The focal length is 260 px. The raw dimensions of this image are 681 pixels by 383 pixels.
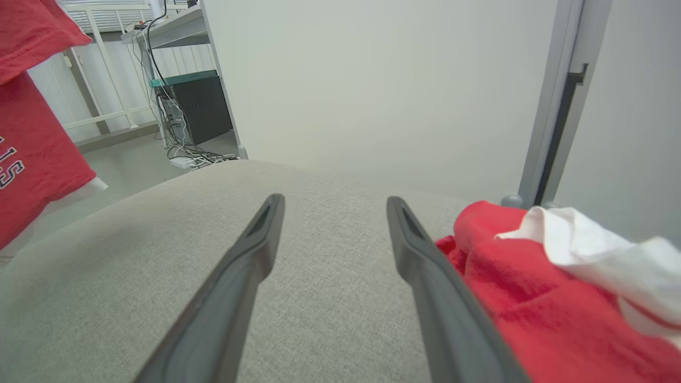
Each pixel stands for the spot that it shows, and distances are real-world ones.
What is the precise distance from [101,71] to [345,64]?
8.193 ft

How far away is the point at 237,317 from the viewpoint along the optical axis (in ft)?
0.208

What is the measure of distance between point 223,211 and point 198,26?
3.619 feet

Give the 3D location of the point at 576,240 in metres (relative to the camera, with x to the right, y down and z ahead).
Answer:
(0.105, 0.023, 0.111)

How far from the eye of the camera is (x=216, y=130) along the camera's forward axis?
2021 millimetres

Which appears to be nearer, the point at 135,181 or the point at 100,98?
the point at 135,181

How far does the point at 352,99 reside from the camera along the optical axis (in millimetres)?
667

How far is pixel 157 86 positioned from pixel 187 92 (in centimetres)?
17.8

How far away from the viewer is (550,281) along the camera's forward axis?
0.102m

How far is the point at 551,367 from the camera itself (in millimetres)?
82

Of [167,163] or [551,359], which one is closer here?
[551,359]

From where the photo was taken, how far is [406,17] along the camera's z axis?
0.517m

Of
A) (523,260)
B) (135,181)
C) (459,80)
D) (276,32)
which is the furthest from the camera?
(135,181)

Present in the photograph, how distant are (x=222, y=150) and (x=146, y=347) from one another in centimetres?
168.4

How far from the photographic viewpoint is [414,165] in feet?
2.116

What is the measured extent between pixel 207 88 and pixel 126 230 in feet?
6.193

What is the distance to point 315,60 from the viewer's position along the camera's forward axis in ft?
2.238

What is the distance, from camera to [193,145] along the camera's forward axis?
1.862 meters

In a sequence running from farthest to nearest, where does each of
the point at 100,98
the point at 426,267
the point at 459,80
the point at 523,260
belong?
the point at 100,98, the point at 459,80, the point at 523,260, the point at 426,267

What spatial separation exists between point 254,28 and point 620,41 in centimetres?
81.4

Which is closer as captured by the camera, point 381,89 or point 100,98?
point 381,89

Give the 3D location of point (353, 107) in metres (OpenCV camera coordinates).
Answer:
(0.037, -0.211, 0.677)

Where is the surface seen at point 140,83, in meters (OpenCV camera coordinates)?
(-1.756, -0.932, 2.254)
